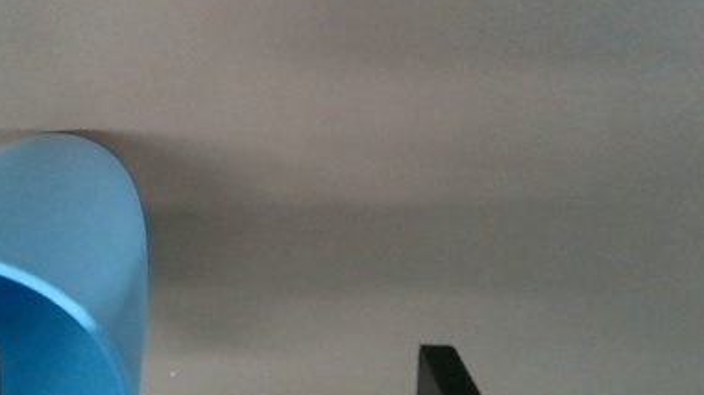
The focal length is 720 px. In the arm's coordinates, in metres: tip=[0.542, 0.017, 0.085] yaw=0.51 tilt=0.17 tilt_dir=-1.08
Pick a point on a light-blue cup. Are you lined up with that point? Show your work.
Light-blue cup: pixel (21, 253)
Spot straight below the gripper: (228, 200)
Offset right in the picture: about -0.040 m
Offset up in the picture: about 0.029 m, ignoring height (the point only appears below the landing spot because of the viewpoint)
Picture right, in the arm's axes = (cos(yaw), sin(yaw)) = (cos(0.51), sin(0.51)) = (0.873, 0.488)
Picture up, in the arm's axes = (-sin(yaw), cos(yaw)) = (-0.488, 0.873)
Move = offset right * picture right + offset up * picture up = -0.040 * (0.873, 0.488) + 0.029 * (-0.488, 0.873) = (-0.049, 0.006) m
Goal = tip + move = (0.542, 0.017) + (-0.049, 0.006) = (0.493, 0.023) m
Length of the move = sqrt((-0.049)^2 + 0.006^2) = 0.049 m
Lined up (within 0.02 m)? 0.049 >= 0.02, so no
